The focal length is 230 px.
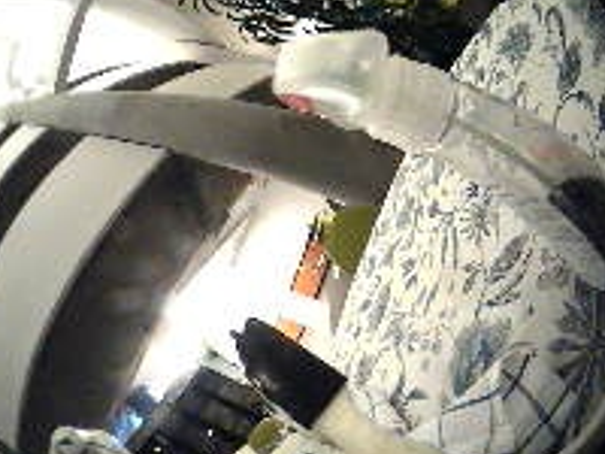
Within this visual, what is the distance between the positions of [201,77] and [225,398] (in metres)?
5.27

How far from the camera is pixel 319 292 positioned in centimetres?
575.8

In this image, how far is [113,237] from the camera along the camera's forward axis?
1485mm

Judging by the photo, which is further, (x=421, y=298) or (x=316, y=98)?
(x=421, y=298)

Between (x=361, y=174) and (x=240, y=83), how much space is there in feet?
7.94

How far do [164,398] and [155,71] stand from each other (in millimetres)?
5755

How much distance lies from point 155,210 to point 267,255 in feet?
13.00

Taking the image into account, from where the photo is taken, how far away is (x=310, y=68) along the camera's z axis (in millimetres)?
66

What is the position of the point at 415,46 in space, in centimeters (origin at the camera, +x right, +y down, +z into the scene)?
(77.8, -109.3, 115.5)

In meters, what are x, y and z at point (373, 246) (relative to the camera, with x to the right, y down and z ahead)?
(0.222, 0.060, 0.719)

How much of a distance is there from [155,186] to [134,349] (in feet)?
7.26

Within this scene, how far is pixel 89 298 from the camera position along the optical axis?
4.460 feet

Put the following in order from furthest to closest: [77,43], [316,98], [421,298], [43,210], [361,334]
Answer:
[77,43] → [43,210] → [361,334] → [421,298] → [316,98]

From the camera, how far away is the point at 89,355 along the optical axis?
4.755 ft

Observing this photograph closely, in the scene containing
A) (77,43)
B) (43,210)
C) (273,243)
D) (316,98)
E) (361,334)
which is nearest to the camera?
(316,98)

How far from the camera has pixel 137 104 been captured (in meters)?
1.67

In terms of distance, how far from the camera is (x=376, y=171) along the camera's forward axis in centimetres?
167.2

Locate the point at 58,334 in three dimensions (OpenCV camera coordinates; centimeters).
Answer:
(-189.4, 91.9, 106.4)

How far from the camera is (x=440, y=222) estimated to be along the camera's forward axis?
1.212 ft

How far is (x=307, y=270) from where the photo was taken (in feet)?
18.72

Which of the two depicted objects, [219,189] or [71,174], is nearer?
[71,174]

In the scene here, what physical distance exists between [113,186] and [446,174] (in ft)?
7.33
